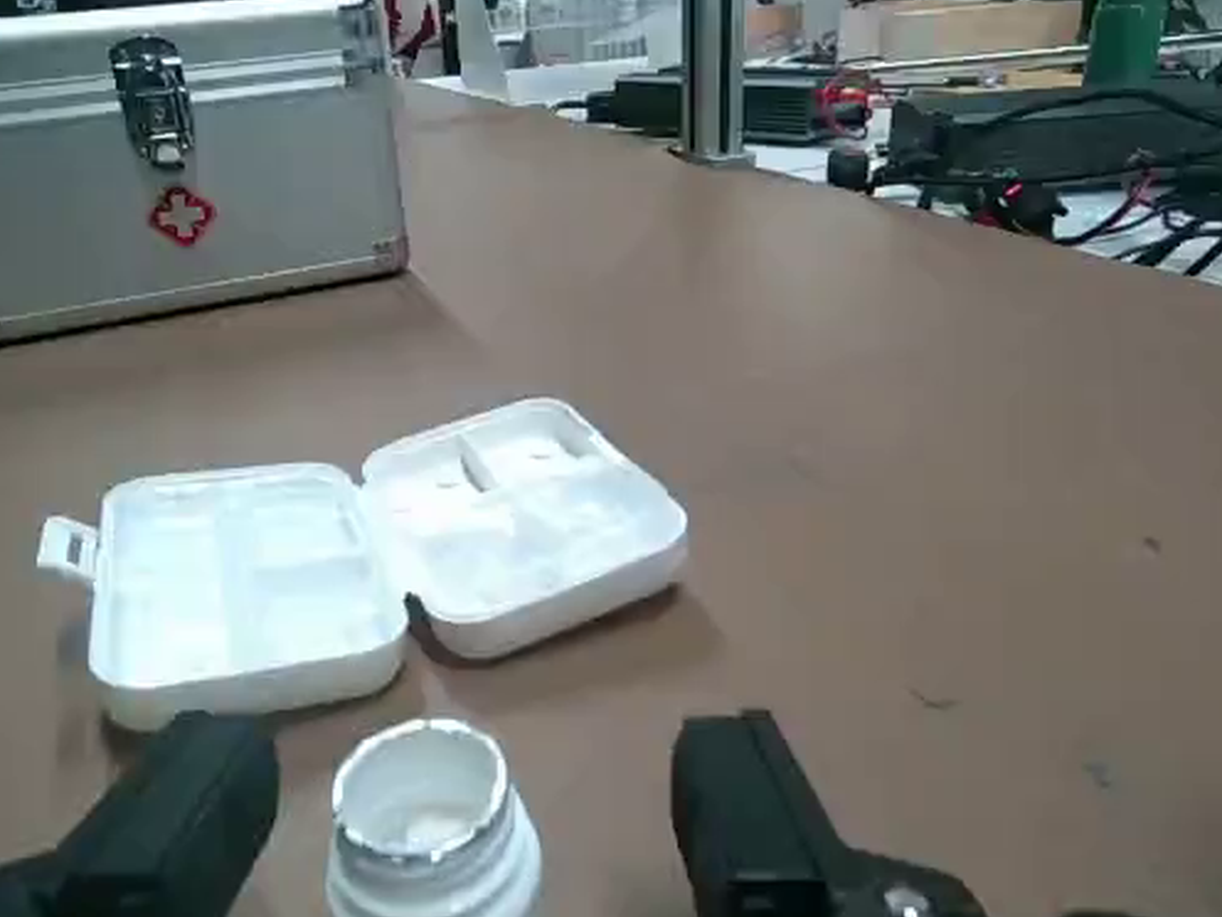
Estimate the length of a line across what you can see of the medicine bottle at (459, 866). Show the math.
Actual size ~ 3.1 cm
Endpoints: (326, 866), (540, 866)
Apparent size = 540 - 326 = 214 px
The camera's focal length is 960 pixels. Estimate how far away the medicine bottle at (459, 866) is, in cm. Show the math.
Depth = focal length * actual size / apparent size = 960 * 3.1 / 214 = 13.9 cm
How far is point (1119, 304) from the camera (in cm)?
45.1
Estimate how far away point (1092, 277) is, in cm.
49.0
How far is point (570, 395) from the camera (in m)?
0.40
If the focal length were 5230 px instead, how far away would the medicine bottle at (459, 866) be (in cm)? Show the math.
Depth = focal length * actual size / apparent size = 5230 * 3.1 / 214 = 75.8 cm
